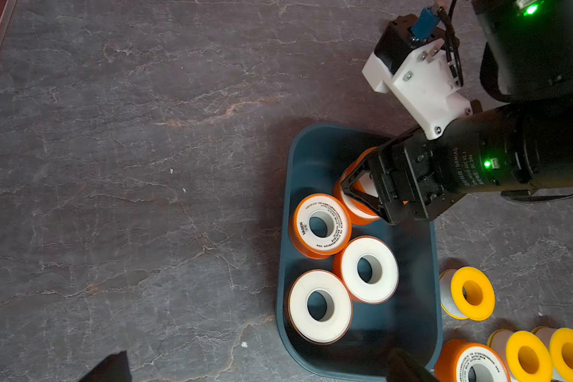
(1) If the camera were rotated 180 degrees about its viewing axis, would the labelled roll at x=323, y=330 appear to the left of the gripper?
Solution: yes
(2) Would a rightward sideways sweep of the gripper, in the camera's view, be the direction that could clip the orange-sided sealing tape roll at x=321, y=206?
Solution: yes
